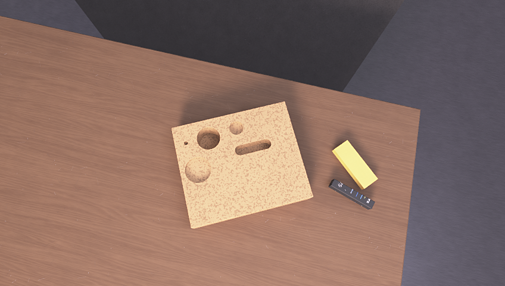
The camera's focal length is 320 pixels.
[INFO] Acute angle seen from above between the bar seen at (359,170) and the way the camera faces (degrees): 36 degrees
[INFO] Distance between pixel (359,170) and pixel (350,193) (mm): 40 millimetres
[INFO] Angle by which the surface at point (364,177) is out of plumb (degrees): 90 degrees
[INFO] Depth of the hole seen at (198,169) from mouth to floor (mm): 6 millimetres
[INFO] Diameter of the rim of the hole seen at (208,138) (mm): 34 millimetres
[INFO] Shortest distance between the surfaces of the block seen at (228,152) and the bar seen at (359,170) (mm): 56 millimetres
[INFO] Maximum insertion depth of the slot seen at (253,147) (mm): 22 millimetres
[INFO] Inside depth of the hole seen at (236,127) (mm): 7 millimetres
